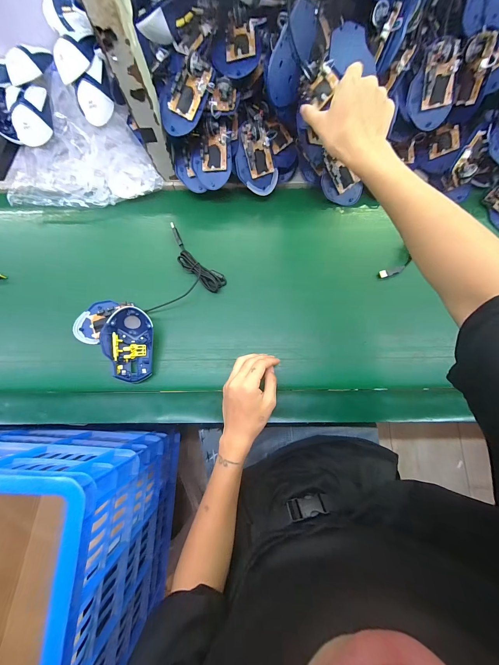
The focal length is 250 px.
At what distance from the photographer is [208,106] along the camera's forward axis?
40.2cm

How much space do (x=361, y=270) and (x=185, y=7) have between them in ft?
1.639

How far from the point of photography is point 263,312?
592mm

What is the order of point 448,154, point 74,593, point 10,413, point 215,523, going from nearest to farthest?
point 74,593 → point 215,523 → point 10,413 → point 448,154

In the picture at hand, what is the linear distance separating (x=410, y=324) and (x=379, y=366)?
9.4 centimetres

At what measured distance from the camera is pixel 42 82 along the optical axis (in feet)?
1.591

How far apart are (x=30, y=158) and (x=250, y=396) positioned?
2.034 ft

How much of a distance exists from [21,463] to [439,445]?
4.049ft

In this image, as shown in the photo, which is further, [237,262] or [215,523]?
[237,262]

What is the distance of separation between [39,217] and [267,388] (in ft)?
1.846

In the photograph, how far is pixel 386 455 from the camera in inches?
17.78

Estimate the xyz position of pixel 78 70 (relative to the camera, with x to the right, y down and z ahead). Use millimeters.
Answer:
(-297, -455, 438)

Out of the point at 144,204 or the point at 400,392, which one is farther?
the point at 144,204

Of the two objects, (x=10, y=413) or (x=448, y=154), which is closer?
(x=10, y=413)

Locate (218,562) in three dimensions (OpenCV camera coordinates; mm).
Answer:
(-41, 313, 344)

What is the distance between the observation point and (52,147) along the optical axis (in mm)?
497

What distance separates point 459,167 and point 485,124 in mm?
81

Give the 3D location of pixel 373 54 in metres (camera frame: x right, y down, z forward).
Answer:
(0.187, -0.419, 0.381)

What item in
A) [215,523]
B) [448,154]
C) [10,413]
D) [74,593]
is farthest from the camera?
[448,154]

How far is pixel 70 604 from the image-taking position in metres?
0.267

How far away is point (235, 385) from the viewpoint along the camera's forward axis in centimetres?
36.8

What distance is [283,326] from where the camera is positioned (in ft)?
1.912

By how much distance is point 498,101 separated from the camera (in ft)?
1.432
